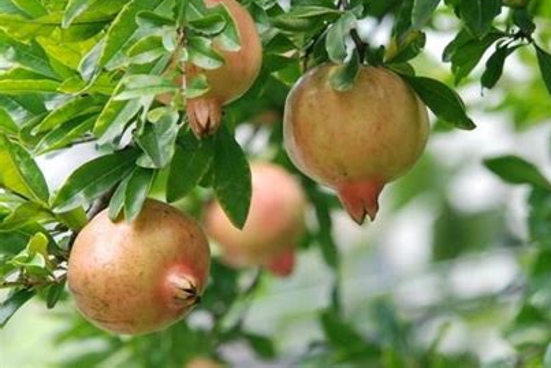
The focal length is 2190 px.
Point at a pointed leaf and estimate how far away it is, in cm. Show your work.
Pixel: (93, 179)
Opposite edges: (54, 207), (137, 152)
Size in pixels = sqrt((137 - 54)^2 + (207 - 152)^2) = 100 px
True size: about 5.9 cm
Depth = focal length * true size / size in pixels = 2190 * 5.9 / 100 = 129.2 cm
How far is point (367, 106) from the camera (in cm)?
125.6
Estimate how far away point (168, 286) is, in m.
1.24
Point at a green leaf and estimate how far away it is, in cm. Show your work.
Pixel: (231, 177)
Opposite edges: (223, 125), (239, 227)
Size in pixels = sqrt((239 - 223)^2 + (227 - 125)^2) = 103 px
True size: about 6.4 cm
Depth = focal length * true size / size in pixels = 2190 * 6.4 / 103 = 136.1 cm
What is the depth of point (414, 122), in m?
1.28
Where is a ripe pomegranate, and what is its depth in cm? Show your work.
Pixel: (354, 133)
Opposite edges: (287, 99), (413, 163)
Size in pixels = sqrt((413 - 287)^2 + (163 - 99)^2) = 141 px
True size: about 8.2 cm
Depth = focal length * true size / size in pixels = 2190 * 8.2 / 141 = 127.4 cm
